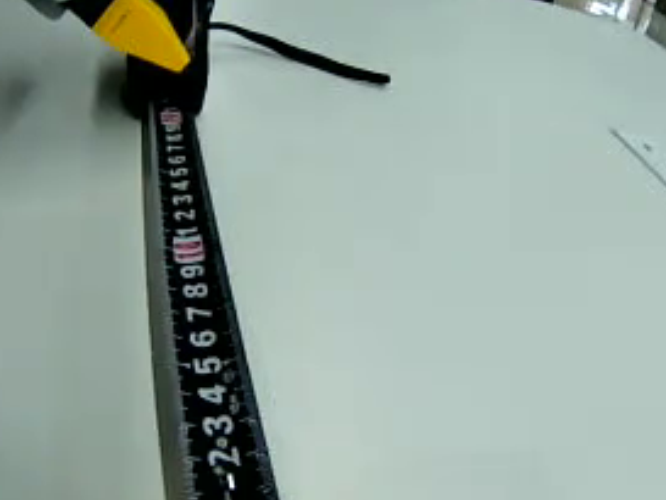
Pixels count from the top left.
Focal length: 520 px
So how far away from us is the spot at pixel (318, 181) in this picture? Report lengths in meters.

0.247 m

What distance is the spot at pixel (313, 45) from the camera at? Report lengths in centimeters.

38.3 cm

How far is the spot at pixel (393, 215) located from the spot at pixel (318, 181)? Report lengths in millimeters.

40 mm

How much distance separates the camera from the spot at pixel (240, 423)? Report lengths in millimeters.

131 mm

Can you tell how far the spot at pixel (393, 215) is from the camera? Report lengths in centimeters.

23.9 cm

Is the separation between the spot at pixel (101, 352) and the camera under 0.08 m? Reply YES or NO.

NO

